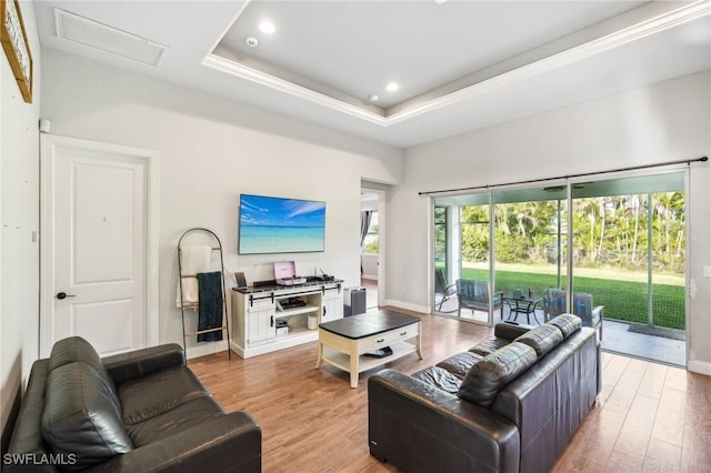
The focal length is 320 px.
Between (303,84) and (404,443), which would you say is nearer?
(404,443)

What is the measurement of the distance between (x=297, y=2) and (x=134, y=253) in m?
2.97

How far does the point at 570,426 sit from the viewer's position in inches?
85.6

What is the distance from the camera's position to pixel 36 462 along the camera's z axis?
103 centimetres

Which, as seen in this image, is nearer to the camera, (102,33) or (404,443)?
(404,443)

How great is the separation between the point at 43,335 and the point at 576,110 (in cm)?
644

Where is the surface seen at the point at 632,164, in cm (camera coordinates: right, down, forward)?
(330, -85, 384)

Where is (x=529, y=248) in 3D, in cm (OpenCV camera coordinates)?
(261, 18, 484)

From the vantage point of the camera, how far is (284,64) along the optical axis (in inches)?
151

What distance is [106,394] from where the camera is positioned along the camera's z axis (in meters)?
1.58

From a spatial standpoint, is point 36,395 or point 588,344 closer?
point 36,395

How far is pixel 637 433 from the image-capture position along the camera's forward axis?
7.78 ft

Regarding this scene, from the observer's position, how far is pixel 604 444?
224 centimetres

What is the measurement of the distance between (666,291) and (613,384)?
4.97ft

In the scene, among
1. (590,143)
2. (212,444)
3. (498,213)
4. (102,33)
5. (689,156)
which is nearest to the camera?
(212,444)

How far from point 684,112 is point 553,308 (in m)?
2.70

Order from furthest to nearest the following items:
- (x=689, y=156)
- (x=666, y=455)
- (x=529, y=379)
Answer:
1. (x=689, y=156)
2. (x=666, y=455)
3. (x=529, y=379)

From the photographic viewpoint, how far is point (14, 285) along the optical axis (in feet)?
5.74

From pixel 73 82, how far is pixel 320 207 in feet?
9.93

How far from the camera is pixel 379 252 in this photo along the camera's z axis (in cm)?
667

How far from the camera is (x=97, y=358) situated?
200 cm

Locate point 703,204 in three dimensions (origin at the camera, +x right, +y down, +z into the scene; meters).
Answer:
(3.70, -0.34, 3.42)

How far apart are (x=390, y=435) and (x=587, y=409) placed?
5.60 feet
